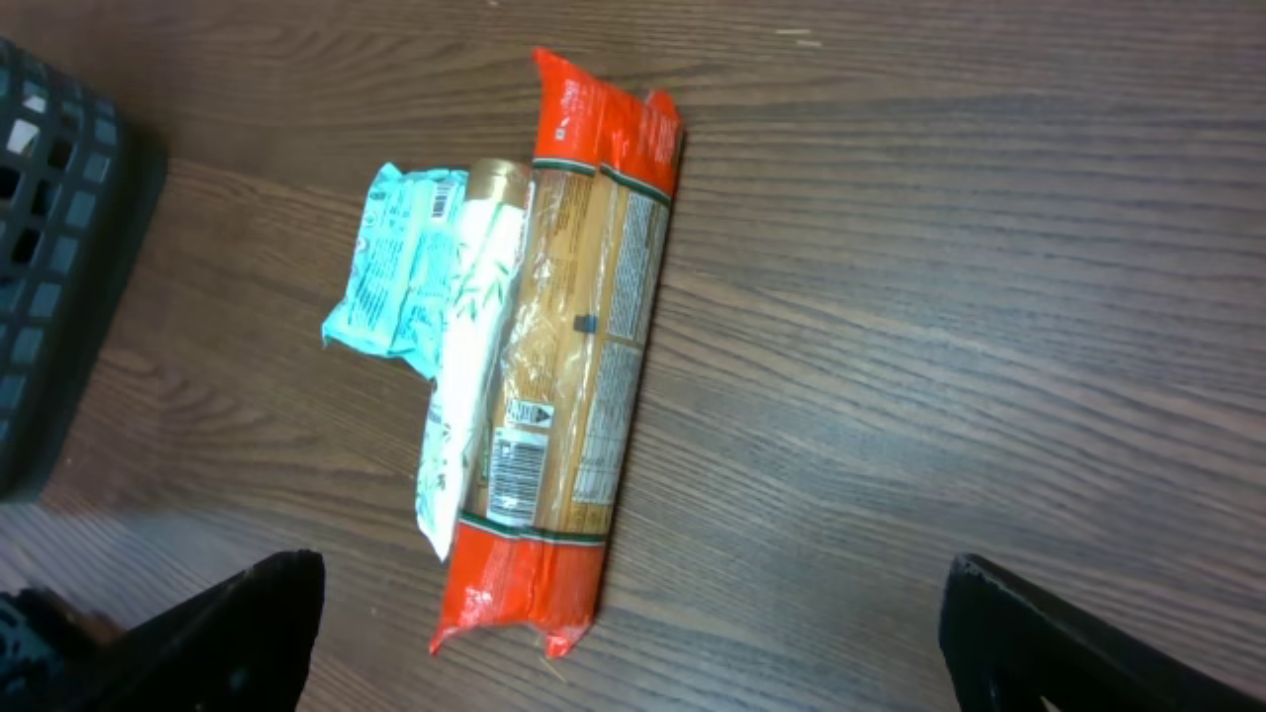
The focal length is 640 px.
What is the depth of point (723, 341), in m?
0.34
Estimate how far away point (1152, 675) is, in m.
0.06
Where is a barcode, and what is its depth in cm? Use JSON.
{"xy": [517, 465], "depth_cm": 30.6}
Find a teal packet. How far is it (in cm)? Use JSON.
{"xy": [384, 319], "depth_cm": 38.1}
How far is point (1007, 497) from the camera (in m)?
0.28
